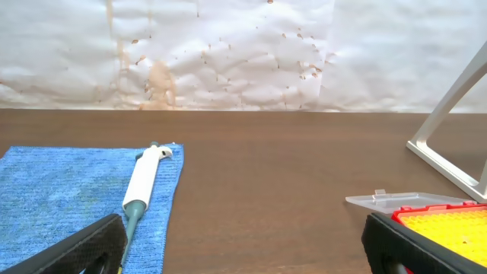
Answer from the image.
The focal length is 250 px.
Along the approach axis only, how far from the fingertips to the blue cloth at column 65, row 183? I'd say 20 centimetres.
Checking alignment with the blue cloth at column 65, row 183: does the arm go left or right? My answer: left.
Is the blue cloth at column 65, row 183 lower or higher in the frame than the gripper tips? The blue cloth at column 65, row 183 is higher in the frame.
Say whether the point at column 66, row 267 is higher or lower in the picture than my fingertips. The point at column 66, row 267 is lower in the picture.
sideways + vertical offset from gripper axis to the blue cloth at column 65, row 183 Go 27 centimetres left and 14 centimetres down.
